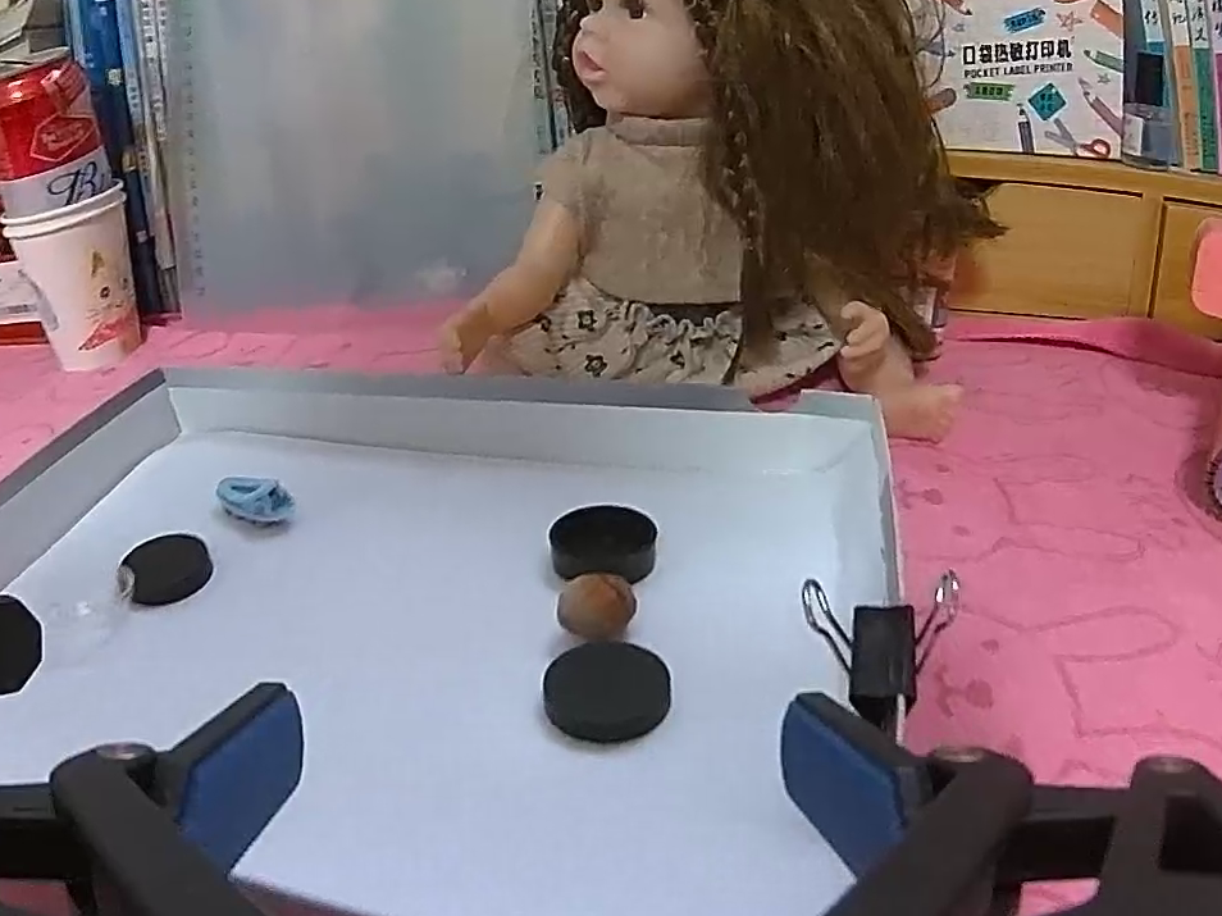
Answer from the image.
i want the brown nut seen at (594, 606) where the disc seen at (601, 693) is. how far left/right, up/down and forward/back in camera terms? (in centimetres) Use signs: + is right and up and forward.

(0.1, -2.0, -2.2)

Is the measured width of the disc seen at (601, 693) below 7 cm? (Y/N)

Y

